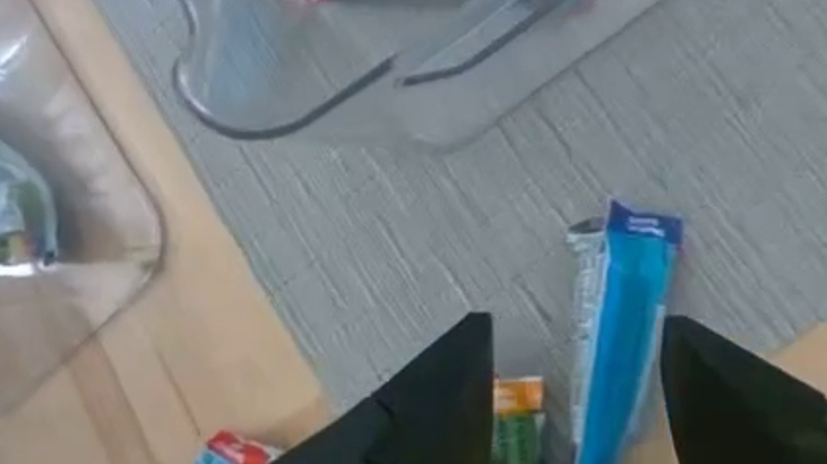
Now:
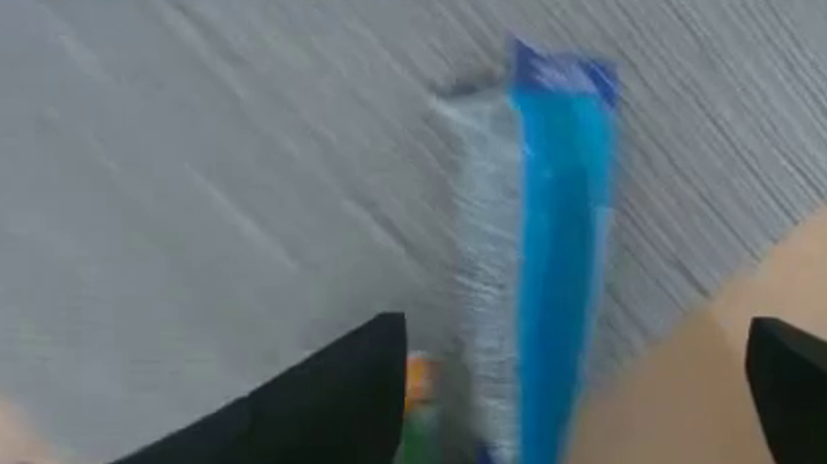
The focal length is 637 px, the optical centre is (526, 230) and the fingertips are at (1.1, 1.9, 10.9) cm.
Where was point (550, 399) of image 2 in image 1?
[615, 414]
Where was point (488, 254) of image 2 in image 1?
[585, 321]
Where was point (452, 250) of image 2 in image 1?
[569, 319]
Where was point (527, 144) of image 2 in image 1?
[611, 258]
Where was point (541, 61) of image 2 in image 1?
[628, 213]
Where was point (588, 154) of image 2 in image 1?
[652, 270]
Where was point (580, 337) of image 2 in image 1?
[637, 381]
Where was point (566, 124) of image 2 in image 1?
[637, 249]
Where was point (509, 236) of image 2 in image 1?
[594, 310]
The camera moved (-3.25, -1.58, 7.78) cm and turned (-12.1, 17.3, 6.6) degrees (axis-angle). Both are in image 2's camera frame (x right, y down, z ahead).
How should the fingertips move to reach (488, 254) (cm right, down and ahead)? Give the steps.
In image 1: (585, 321)
Lens distortion: small
With the camera's turn undone = (585, 321) rotated by (12.1, -17.3, -6.6) degrees = (393, 189)
Parallax in x = 393 - 488 = -95 px
Pixels from centre = 393 - 526 = -133 px
Depth = (focal length * move right - pixels from centre * move ahead) / parallax = (637 * (-3.25) - (-133) * 7.78) / (-95) = (-2070.25 - (-1034.74)) / (-95) = -1035.51 / (-95) = 10.9 cm
Right of the camera = (x - centre x) * depth / focal length = (488 - 526) * 10.9 / 637 = -0.7 cm
Down from the camera = (y - centre y) * depth / focal length = (254 - 230) * 10.9 / 637 = 0.4 cm
From the fingertips = (right, down, depth) - fingertips = (-0.7, 0.4, 10.9) - (1.1, 1.9, 10.9) = (-1.8, -1.5, 0.0) cm
Between the fingers? maybe
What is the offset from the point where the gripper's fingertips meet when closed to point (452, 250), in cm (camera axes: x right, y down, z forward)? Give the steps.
In image 1: (569, 319)
Lens distortion: small
With the camera's turn undone = (569, 319) rotated by (12.1, -17.3, -6.6) degrees = (376, 189)
Parallax in x = 376 - 452 = -76 px
Pixels from centre = 376 - 526 = -150 px
Depth = (focal length * move right - pixels from centre * move ahead) / parallax = (637 * (-3.25) - (-150) * 7.78) / (-76) = (-2070.25 - (-1167)) / (-76) = -903.25 / (-76) = 11.9 cm
Right of the camera = (x - centre x) * depth / focal length = (452 - 526) * 11.9 / 637 = -1.4 cm
Down from the camera = (y - centre y) * depth / focal length = (250 - 230) * 11.9 / 637 = 0.4 cm
From the fingertips = (right, down, depth) - fingertips = (-1.4, 0.4, 11.9) - (1.1, 1.9, 10.9) = (-2.5, -1.5, 1.0) cm
Between the fingers? maybe
